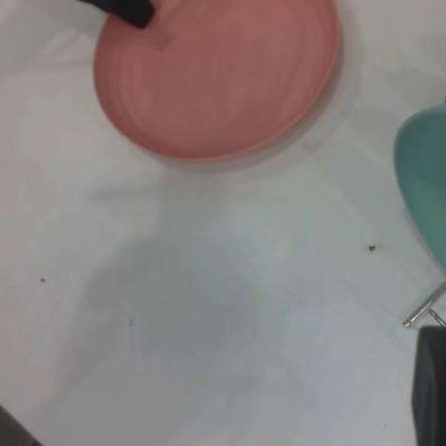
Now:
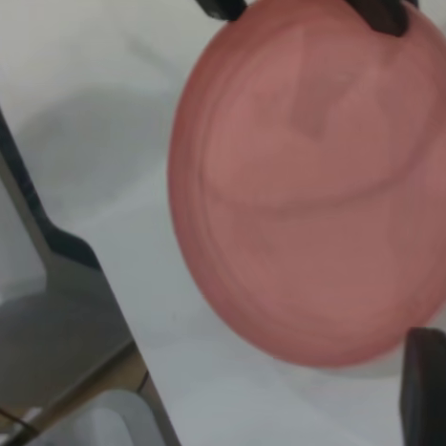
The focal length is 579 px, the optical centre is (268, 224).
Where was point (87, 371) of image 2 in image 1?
out of view
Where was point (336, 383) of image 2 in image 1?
[215, 371]
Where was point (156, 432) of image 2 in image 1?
out of view
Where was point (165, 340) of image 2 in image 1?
[40, 403]
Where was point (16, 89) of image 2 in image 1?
out of view
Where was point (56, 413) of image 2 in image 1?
out of view
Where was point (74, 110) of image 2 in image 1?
out of view
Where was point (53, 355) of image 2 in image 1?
out of view
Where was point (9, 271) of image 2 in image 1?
out of view
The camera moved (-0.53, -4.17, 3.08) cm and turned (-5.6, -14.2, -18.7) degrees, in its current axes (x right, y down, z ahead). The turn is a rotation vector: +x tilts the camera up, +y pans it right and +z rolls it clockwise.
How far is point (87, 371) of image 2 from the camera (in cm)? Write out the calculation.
Match in image 1: out of view, so can't triangulate
Depth ≈ 132.8 cm
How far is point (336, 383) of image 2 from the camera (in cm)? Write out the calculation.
Match in image 1: (215, 371)
Lens distortion: small
Corrected for the turn = (215, 371) rotated by (5.6, 14.2, 18.7) degrees = (322, 312)
Disparity in y = 312 − 383 = -71 px
Pixels from centre = 312 − 224 = 88 px
Depth = (focal length × move down − pixels from centre × move ahead) ÷ disparity = (579 × (-4.17) − 88 × 3.08) ÷ (-71) = (-2414.43 − 271.04) ÷ (-71) = -2685.47 ÷ (-71) = 37.8 cm
